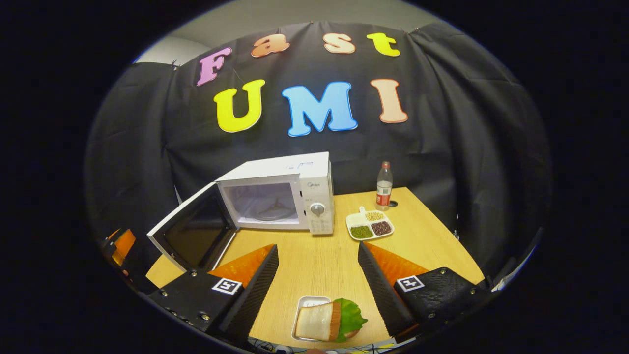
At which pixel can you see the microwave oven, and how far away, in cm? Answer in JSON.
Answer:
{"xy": [280, 196], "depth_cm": 62.3}

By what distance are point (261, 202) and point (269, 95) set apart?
0.588m

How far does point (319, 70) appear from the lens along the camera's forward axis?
61.9cm

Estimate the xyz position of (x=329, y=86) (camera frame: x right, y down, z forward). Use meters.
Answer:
(0.069, -0.523, 0.652)

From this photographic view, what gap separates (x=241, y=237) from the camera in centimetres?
52.6

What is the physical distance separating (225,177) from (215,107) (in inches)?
20.67

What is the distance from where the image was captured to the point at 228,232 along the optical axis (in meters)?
0.488

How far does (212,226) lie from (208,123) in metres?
0.666

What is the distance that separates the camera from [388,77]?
0.608 meters

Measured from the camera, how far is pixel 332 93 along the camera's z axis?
665 millimetres

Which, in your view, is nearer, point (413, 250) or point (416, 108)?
point (413, 250)

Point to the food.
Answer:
(328, 320)

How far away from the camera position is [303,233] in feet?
1.753

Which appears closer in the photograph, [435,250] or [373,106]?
[435,250]

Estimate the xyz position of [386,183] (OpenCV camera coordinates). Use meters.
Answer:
(0.272, 0.013, 0.566)

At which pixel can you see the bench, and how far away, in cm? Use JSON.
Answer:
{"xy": [319, 260], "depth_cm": 40.2}

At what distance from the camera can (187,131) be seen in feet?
2.273

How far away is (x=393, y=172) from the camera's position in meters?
0.774

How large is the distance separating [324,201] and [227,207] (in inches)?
14.06
